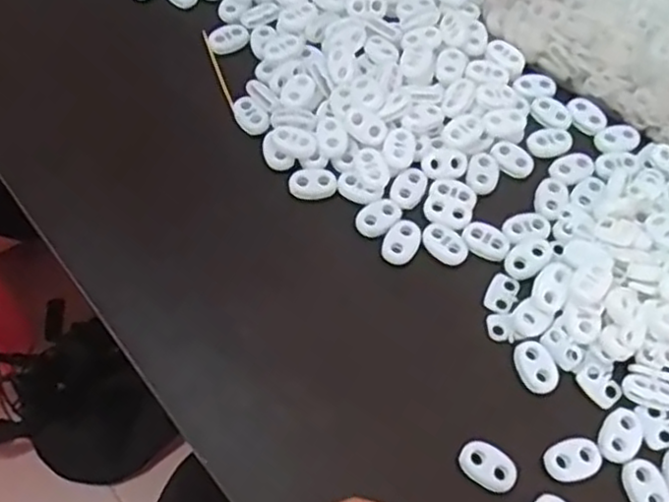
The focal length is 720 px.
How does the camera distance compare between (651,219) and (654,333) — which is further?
(651,219)

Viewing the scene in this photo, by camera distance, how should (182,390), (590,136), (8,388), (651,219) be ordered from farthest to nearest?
(8,388) > (590,136) > (651,219) > (182,390)

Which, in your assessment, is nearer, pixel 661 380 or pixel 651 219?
pixel 661 380

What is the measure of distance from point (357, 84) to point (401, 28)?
0.05 metres

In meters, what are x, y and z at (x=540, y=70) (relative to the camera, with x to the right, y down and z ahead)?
(0.109, -0.096, 0.381)

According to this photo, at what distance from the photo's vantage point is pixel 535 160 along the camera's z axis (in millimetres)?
354

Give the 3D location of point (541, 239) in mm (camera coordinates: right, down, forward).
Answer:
(95, -5, 331)

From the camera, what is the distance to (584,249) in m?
0.32

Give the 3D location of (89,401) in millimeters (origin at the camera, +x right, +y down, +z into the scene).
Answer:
(-344, 210, 1001)

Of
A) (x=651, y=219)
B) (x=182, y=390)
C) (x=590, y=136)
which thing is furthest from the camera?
(x=590, y=136)

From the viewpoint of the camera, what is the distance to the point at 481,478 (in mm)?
280

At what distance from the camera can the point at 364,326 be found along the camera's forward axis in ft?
1.02

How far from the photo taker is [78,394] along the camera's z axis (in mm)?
997

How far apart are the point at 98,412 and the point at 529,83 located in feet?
2.72

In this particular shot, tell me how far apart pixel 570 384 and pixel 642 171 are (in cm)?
11.7

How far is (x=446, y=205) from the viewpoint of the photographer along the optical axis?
33.8 centimetres

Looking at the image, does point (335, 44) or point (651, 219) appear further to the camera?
point (335, 44)

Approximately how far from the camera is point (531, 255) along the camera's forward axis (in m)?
0.33

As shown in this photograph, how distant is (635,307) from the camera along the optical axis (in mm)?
298

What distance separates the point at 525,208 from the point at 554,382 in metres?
0.09

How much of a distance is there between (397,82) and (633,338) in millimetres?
165

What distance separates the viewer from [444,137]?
13.81 inches

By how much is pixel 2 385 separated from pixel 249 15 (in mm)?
782
